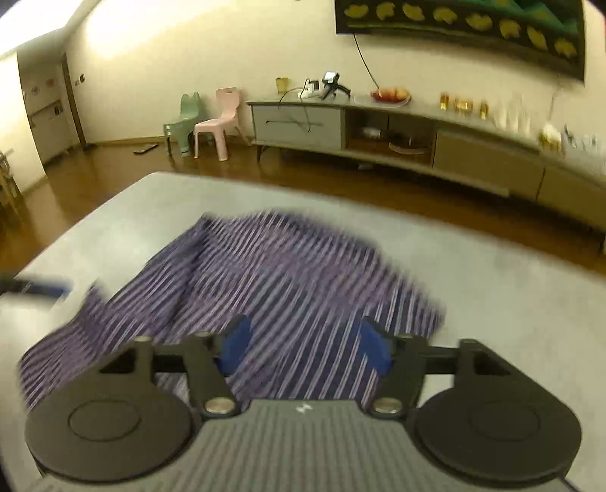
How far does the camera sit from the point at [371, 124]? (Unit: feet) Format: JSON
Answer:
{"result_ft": 5.1}
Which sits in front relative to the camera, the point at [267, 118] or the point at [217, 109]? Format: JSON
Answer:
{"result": "point at [267, 118]"}
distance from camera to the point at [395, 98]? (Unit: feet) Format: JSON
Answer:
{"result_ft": 4.5}
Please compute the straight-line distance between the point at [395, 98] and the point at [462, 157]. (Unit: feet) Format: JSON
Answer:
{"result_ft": 1.7}
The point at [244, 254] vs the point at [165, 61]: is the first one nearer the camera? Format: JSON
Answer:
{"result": true}
